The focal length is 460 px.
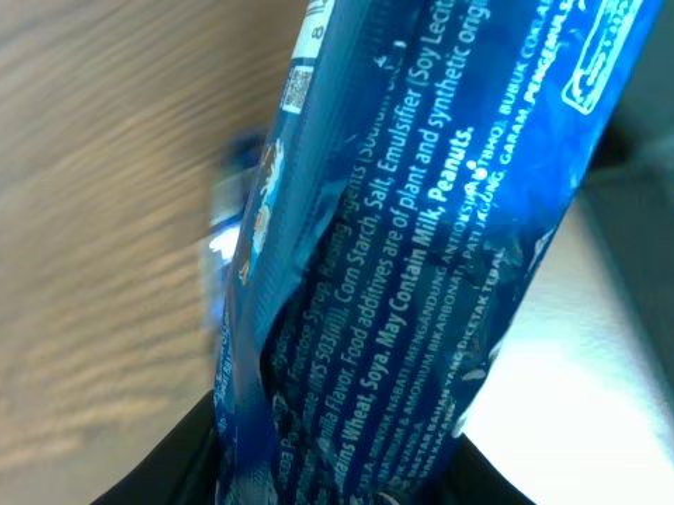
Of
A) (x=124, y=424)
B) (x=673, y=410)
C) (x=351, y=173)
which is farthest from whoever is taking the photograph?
(x=124, y=424)

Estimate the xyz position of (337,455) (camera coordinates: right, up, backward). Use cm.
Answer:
(0.0, -2.7, -6.1)

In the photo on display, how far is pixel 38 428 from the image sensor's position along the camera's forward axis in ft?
0.83

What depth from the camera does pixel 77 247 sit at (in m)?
0.24

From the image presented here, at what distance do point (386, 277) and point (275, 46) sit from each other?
19.0 centimetres

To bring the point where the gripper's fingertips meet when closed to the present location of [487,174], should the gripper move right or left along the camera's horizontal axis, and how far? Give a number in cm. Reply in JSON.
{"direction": "right", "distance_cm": 2.4}

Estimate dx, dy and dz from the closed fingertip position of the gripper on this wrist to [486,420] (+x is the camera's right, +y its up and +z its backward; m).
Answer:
(0.076, -0.045, -0.123)

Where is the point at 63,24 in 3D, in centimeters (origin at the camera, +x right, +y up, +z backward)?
(-14.2, 11.9, -22.8)

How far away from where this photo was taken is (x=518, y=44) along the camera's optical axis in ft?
0.17

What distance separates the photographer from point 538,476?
0.711ft

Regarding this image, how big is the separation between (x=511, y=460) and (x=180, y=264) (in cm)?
18.8

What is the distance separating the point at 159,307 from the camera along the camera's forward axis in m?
0.23

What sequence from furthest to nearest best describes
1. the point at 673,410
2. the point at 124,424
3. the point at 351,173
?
the point at 124,424 → the point at 673,410 → the point at 351,173

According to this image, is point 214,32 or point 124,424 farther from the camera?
point 124,424

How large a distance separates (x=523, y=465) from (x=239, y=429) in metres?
0.20

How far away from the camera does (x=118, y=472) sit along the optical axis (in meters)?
0.25

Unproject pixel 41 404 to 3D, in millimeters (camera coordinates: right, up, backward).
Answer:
(-170, -87, -251)

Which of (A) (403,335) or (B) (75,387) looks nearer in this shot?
(A) (403,335)

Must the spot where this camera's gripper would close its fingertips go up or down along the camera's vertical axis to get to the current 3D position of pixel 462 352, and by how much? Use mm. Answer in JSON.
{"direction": "up", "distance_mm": 21}

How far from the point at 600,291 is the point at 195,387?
200 mm

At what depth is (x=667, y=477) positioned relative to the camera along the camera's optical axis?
0.685 ft

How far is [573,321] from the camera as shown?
208mm

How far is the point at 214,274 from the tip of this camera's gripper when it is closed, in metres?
0.15

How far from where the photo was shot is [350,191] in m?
0.06

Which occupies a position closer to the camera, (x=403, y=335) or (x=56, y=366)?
(x=403, y=335)

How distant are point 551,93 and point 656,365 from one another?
0.662 feet

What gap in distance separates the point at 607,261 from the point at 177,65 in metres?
0.22
